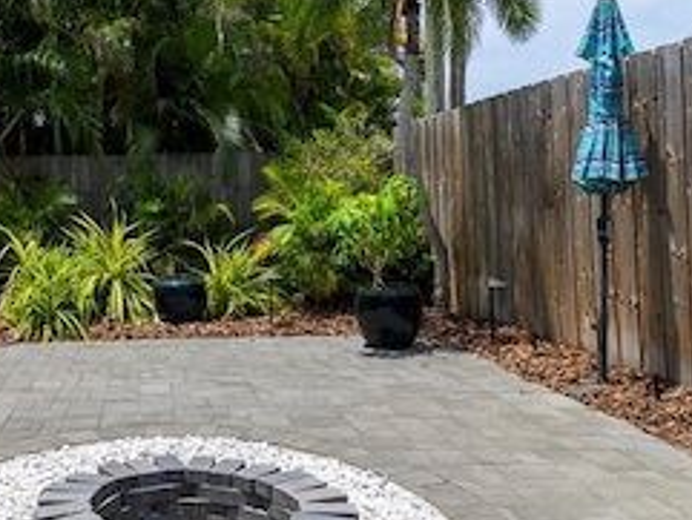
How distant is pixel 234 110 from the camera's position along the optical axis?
10.0 meters

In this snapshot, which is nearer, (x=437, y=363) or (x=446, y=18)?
(x=437, y=363)

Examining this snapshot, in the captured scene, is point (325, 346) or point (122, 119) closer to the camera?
point (325, 346)

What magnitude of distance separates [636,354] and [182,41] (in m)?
6.13

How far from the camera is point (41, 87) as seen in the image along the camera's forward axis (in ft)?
30.4

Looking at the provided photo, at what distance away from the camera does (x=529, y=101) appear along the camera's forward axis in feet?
22.9

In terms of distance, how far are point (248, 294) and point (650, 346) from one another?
3.80m

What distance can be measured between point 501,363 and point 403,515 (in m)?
3.25

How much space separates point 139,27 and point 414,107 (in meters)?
3.24

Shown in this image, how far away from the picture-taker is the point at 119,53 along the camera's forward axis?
8864 mm

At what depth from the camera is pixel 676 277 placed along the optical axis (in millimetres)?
5540

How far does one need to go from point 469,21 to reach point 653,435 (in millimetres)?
4255

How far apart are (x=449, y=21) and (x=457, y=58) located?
25.2 inches

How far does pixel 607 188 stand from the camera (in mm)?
5645

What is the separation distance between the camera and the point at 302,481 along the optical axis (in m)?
3.52

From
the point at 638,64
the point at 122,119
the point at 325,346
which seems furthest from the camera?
the point at 122,119

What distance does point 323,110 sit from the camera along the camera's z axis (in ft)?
39.6

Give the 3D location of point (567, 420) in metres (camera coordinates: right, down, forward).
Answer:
(1.14, 0.86, 5.15)

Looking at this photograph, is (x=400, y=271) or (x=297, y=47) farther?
(x=297, y=47)

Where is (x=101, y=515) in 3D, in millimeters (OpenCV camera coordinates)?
(-953, 993, 3239)

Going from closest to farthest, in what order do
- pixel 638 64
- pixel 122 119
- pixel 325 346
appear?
pixel 638 64 → pixel 325 346 → pixel 122 119

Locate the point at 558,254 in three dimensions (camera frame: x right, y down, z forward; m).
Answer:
(1.48, -0.07, 6.79)

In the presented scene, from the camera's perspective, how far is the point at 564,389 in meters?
5.87
